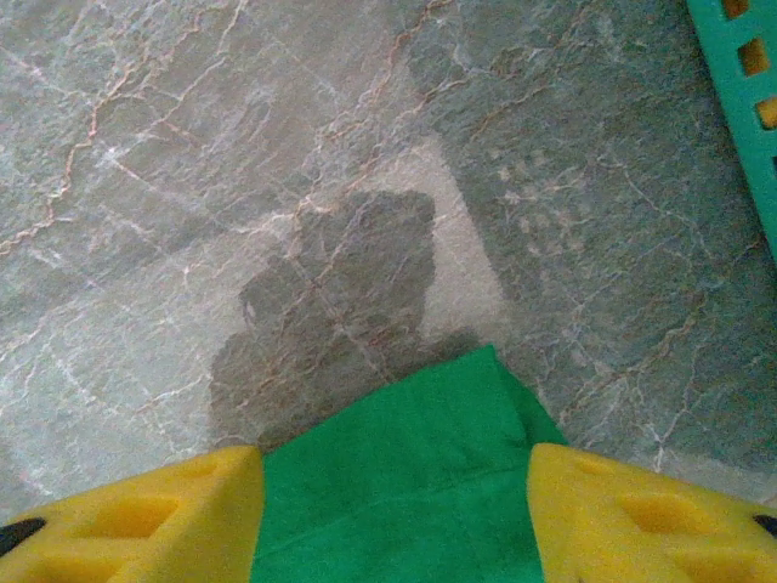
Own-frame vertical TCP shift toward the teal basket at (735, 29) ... Up.
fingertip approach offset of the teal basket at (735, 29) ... 1.2 inches.
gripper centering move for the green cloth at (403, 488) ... Right 0.1 inches, down 0.6 inches.
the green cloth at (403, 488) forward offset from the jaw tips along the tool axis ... 0.3 inches.
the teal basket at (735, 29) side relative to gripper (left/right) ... Right.
